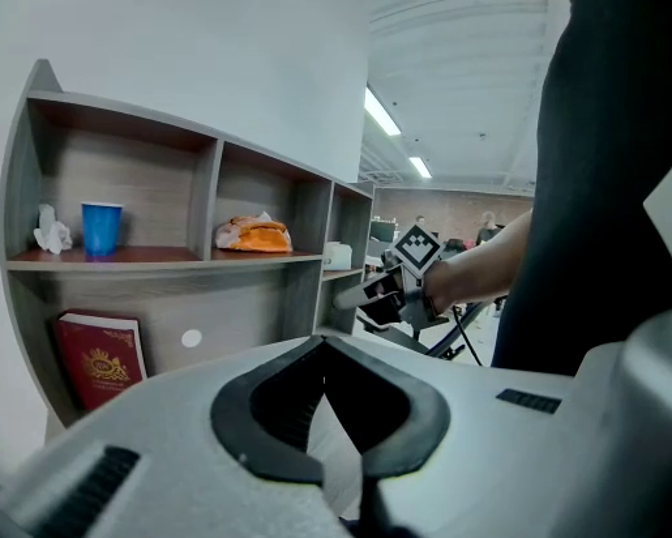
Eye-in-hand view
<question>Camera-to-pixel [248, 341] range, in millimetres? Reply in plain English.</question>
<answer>Roughly 564 millimeters.</answer>
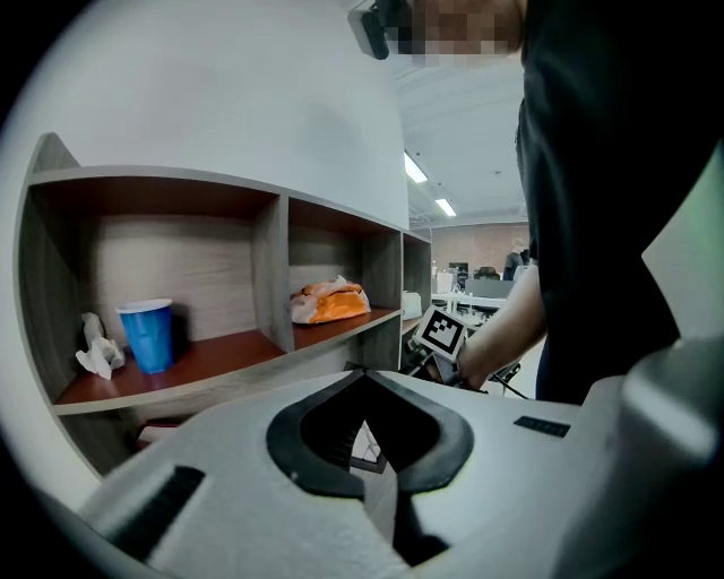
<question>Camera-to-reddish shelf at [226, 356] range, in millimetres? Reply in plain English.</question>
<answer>Roughly 184 millimeters.</answer>
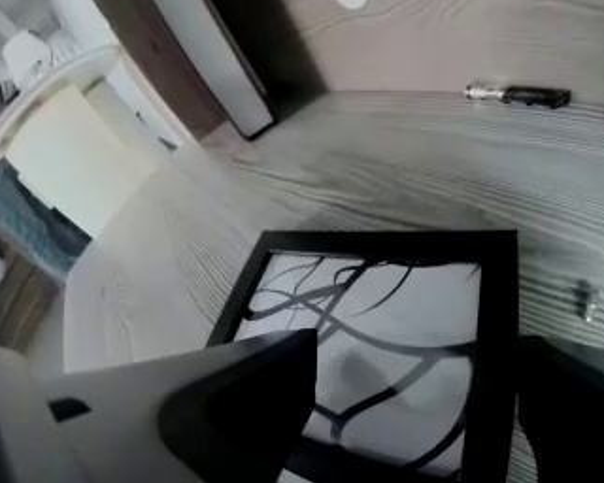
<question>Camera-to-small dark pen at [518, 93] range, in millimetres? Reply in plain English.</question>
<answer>Roughly 145 millimeters.</answer>
